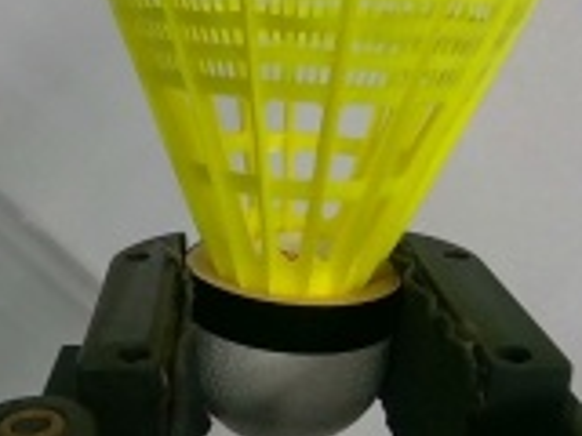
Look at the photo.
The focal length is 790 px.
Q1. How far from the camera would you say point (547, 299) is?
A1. Approximately 11.2 inches.

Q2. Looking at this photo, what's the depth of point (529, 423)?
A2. Approximately 2.9 inches.

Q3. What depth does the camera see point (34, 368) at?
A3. Approximately 9.6 inches.

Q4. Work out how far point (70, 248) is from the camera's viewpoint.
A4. Approximately 10.0 inches.

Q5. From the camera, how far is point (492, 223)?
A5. Approximately 11.2 inches.

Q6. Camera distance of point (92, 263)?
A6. Approximately 10.0 inches.

